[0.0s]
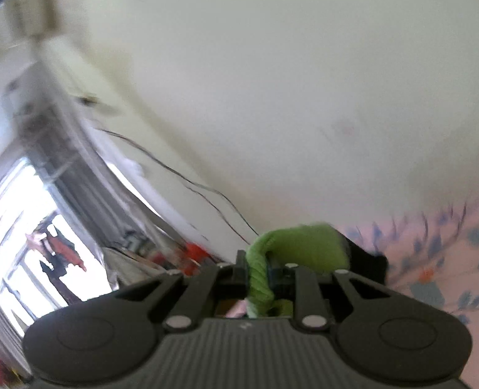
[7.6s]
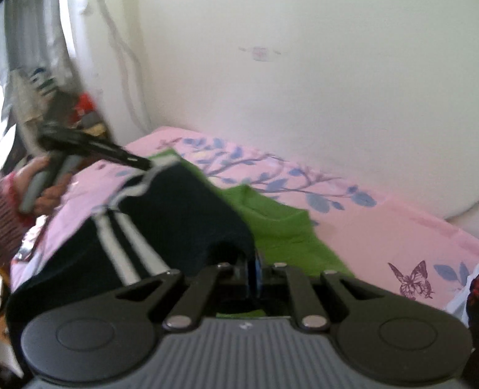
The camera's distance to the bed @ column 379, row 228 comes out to 269 millimeters.
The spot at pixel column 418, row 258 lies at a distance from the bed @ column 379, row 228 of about 72 millimeters.
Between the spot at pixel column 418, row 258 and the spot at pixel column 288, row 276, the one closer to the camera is the spot at pixel column 288, row 276.
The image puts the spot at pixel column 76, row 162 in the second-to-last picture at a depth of 1910 millimeters.
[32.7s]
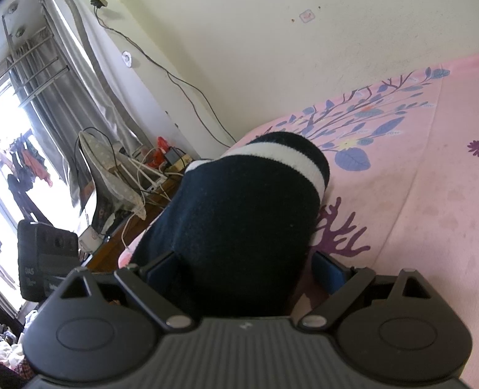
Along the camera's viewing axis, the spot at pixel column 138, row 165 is 846 millimeters out.
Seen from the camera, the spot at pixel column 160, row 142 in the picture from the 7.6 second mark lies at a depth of 591 millimeters.
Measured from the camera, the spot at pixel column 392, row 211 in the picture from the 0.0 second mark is 362 millimeters away.
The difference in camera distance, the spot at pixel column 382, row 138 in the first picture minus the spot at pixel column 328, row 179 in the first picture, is -149 millimeters.
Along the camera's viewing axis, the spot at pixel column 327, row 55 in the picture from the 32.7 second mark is 419 millimeters out.
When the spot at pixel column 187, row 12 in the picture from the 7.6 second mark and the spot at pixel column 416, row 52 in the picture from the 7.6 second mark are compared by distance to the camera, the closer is the spot at pixel column 416, row 52 in the picture from the 7.6 second mark.
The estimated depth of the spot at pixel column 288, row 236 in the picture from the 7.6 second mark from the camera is 280 millimeters.
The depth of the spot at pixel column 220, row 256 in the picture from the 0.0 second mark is 808 millimeters.
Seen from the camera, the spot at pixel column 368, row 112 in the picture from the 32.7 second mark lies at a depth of 314 millimeters.
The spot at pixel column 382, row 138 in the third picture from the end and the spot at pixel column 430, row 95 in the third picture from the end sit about 114 millimeters from each other.
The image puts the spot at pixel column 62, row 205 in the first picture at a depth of 1740 millimeters.
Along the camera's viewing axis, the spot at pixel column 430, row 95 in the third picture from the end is 198 millimeters out.
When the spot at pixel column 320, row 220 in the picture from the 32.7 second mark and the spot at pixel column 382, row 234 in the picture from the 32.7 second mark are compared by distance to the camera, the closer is the spot at pixel column 382, row 234 in the picture from the 32.7 second mark.
